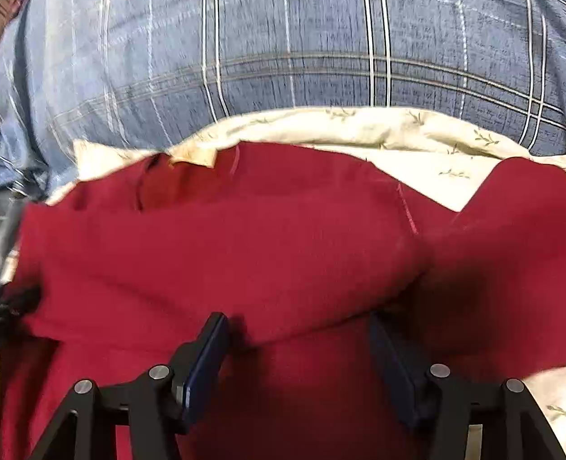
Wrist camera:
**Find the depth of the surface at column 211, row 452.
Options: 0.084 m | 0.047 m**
0.084 m

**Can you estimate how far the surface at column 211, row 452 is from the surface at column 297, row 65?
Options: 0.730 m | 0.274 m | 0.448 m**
0.274 m

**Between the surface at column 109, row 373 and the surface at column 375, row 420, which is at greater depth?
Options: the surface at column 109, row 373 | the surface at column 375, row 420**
the surface at column 109, row 373

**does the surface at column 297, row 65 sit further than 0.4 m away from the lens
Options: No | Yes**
No

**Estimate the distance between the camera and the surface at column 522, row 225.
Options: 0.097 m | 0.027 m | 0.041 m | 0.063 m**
0.097 m

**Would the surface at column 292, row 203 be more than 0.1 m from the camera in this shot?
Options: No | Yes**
Yes

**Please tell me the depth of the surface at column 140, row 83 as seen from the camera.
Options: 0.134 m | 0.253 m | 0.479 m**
0.253 m

